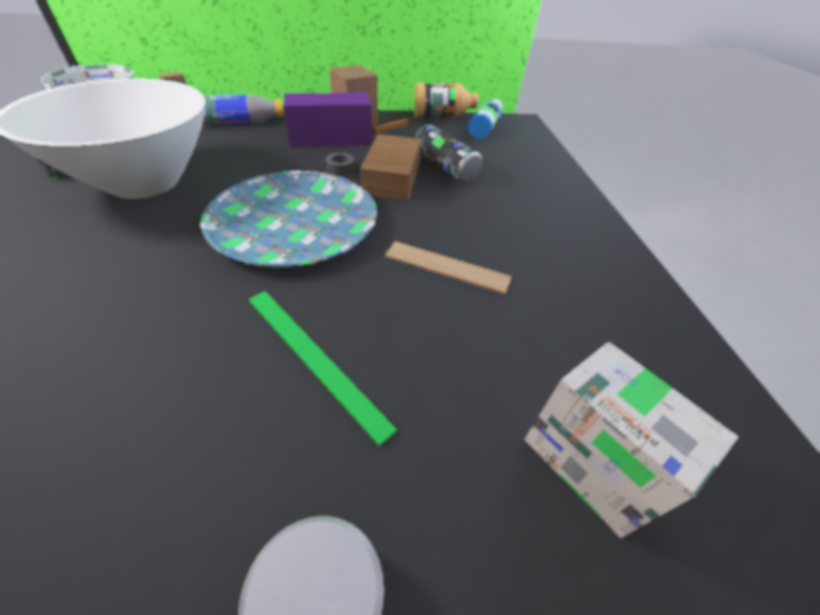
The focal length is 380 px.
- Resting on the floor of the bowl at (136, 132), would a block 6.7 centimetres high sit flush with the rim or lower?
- yes
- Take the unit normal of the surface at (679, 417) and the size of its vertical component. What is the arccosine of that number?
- 0 deg
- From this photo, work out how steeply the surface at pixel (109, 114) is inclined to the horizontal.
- 58 deg
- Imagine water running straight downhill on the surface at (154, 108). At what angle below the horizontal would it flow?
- 59 deg
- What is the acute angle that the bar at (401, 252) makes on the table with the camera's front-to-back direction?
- 70 deg
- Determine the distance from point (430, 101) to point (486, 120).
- 13.6 centimetres
